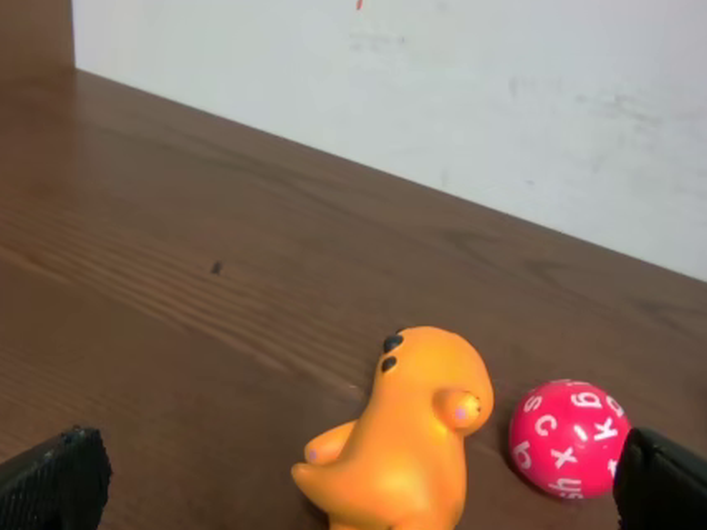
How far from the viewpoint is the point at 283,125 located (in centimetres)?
63.7

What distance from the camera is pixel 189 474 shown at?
0.267 meters

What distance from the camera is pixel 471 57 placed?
1.773 feet

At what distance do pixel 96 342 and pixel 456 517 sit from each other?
22.9 centimetres

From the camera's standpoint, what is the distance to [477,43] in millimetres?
533

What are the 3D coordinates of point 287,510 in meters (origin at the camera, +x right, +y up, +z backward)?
(-0.032, -0.121, -0.262)

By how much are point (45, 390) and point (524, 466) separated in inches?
10.42

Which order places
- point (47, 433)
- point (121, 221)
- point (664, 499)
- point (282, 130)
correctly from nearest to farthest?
1. point (664, 499)
2. point (47, 433)
3. point (121, 221)
4. point (282, 130)

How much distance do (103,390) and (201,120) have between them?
41.9 centimetres

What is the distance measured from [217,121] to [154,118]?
0.071 metres

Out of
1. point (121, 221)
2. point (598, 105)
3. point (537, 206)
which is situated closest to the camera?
point (121, 221)

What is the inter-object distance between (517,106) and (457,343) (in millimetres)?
342

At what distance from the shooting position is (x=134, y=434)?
0.911ft

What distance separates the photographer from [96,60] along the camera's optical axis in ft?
2.202

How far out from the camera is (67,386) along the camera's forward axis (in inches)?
11.53

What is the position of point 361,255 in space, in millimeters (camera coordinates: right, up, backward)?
(7, 8, -470)

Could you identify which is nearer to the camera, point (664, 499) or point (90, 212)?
point (664, 499)

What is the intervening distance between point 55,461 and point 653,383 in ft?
1.427

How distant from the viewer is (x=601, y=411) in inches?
11.26

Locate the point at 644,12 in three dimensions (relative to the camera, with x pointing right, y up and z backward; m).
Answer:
(0.262, 0.227, -0.479)

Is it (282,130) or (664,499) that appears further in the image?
(282,130)

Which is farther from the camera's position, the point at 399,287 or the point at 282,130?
the point at 282,130

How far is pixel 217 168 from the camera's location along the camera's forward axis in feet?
1.795
